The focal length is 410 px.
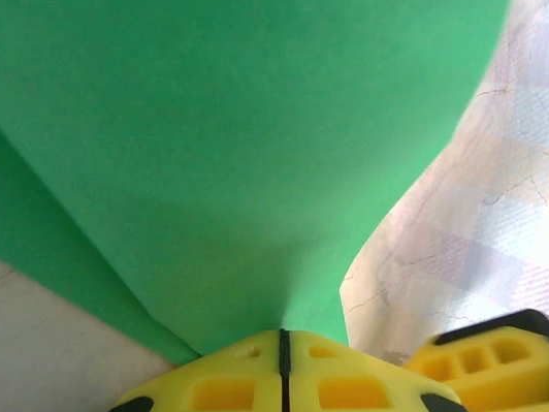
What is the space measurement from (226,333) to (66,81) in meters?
0.056

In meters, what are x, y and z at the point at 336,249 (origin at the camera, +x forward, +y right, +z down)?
(0.101, 0.016, 0.011)

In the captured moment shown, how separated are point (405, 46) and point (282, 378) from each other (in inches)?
3.11

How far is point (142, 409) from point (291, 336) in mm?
34

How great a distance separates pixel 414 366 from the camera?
13.9 cm

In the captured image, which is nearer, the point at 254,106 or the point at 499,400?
the point at 254,106

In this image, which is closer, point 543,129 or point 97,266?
point 97,266

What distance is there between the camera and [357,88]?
89mm

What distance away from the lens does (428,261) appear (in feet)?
0.482

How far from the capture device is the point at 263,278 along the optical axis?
0.085 meters

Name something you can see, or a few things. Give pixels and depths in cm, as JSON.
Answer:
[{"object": "paper", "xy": [215, 105], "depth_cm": 6.6}]

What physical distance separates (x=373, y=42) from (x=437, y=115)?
40 millimetres

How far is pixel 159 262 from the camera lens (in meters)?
0.067

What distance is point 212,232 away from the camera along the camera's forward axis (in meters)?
0.072

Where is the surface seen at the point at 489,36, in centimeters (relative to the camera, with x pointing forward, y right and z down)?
(12.7, 6.9, -5.4)

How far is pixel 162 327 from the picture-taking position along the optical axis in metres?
0.071

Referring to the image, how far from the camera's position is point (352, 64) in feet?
0.282
